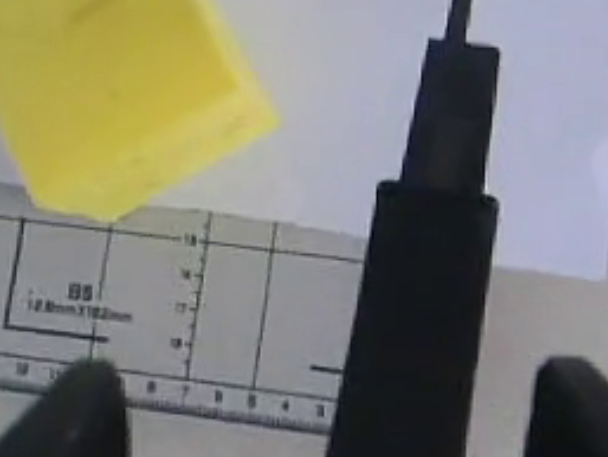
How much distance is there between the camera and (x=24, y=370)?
358 millimetres

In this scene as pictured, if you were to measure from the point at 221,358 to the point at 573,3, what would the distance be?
0.486ft

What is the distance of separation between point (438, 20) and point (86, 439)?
0.26 m

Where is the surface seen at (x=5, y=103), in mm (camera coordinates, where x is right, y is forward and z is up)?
(-77, 301, 32)

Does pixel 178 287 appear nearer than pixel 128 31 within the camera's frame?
No

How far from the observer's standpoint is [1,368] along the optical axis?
359 mm

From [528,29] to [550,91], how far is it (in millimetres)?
20

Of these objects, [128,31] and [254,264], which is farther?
[254,264]

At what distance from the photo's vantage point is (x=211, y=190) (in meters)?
0.35

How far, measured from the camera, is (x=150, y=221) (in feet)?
1.16

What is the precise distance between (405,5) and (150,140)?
9.7 centimetres

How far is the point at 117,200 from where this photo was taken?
333mm

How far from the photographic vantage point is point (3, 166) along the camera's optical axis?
14.27 inches

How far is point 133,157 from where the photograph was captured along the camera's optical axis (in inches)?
11.77

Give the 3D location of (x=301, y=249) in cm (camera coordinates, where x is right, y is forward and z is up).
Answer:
(-0.1, 34.6, -0.6)

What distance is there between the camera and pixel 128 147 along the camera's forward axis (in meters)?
0.30

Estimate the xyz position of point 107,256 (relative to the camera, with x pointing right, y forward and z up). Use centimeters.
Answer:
(-5.9, 35.6, -0.8)

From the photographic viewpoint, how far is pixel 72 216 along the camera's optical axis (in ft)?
1.18

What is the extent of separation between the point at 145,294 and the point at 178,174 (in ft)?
0.13

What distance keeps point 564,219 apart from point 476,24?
63mm

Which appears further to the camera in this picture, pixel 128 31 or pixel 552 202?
pixel 552 202
